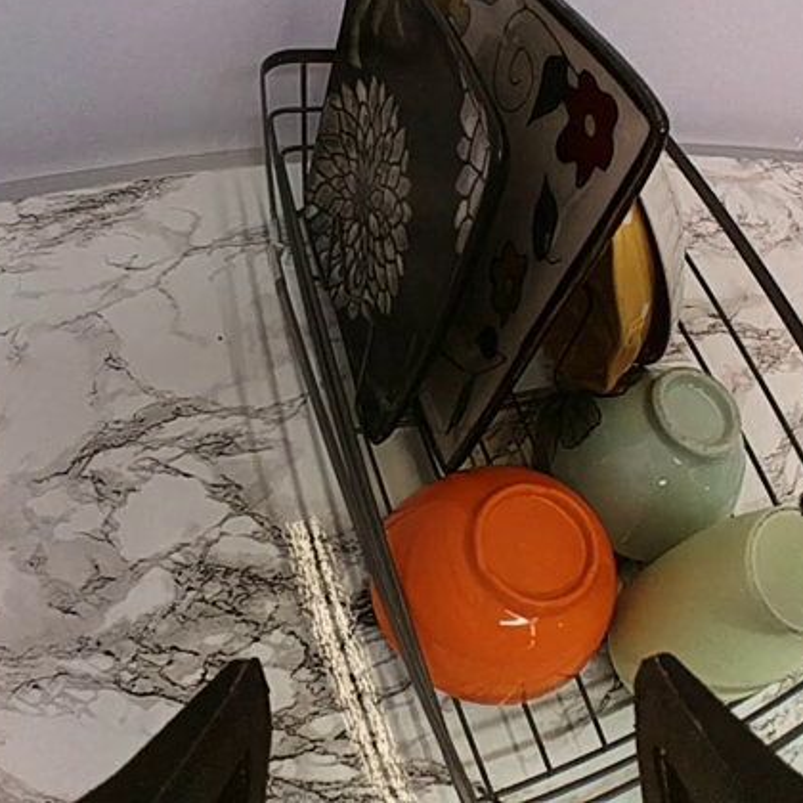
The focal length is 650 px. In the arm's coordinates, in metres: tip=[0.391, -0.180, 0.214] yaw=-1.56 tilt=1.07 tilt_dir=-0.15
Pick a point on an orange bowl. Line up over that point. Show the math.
Orange bowl: pixel (501, 584)
Going straight down, the gripper lands at: (331, 739)
Offset right in the picture: about 0.057 m
Offset up in the picture: about 0.059 m
Picture right, in the arm's axes = (cos(yaw), sin(yaw)) = (cos(-1.56), sin(-1.56)) = (0.011, -1.000)
Picture up, in the arm's axes = (-sin(yaw), cos(yaw)) = (1.000, 0.011)
Move = offset right * picture right + offset up * picture up = 0.057 * (0.011, -1.000) + 0.059 * (1.000, 0.011) = (0.060, -0.056) m
Goal = tip + move = (0.391, -0.180) + (0.060, -0.056) = (0.451, -0.236) m
Length of the move = sqrt(0.060^2 + (-0.056)^2) = 0.082 m
Lined up before moving (within 0.02 m)? 0.082 >= 0.02, so no
